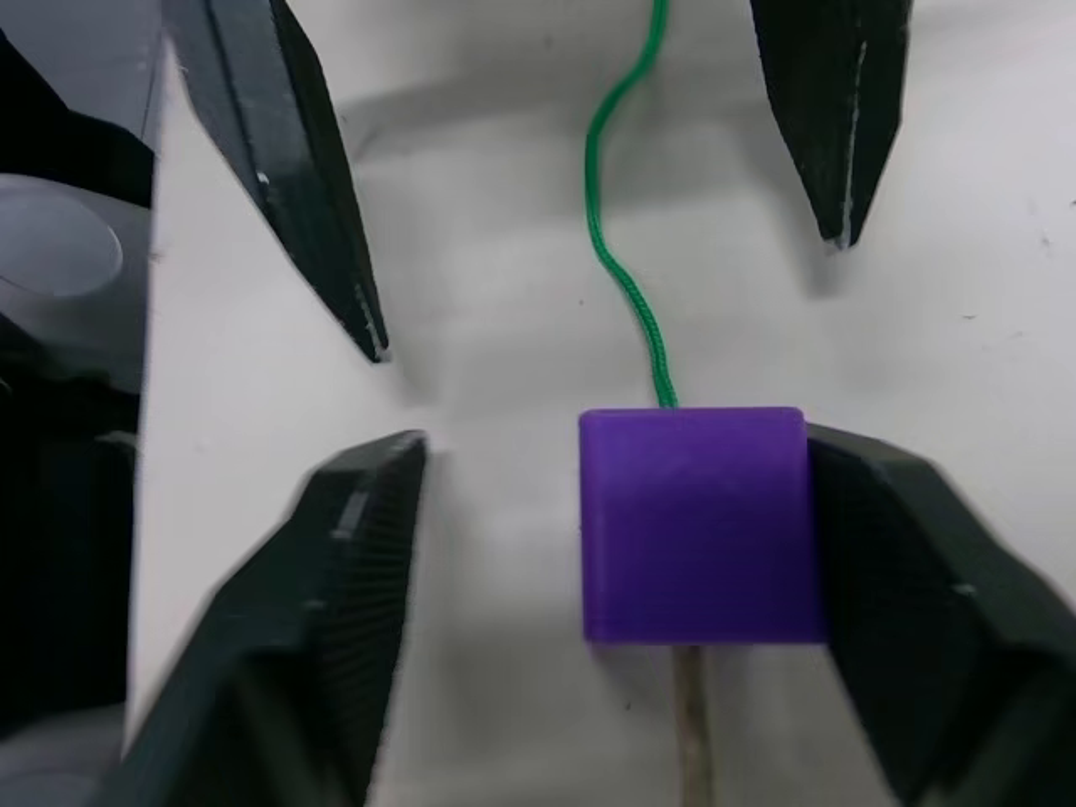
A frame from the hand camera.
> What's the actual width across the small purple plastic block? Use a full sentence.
The small purple plastic block measures 2.9 cm across.
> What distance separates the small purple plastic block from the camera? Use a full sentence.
The small purple plastic block has a depth from the camera of 8.3 cm.
